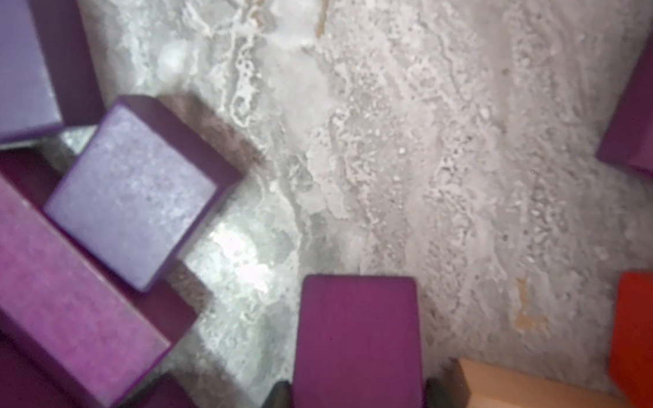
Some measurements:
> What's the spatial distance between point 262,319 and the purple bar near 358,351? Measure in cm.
approx 2.9 centimetres
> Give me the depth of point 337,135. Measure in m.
Approximately 0.096 metres.
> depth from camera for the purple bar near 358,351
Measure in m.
Looks like 0.093 metres.
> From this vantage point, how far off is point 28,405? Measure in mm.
Point 28,405 sits about 95 millimetres away.
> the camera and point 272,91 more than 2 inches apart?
yes
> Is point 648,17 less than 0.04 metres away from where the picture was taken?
no
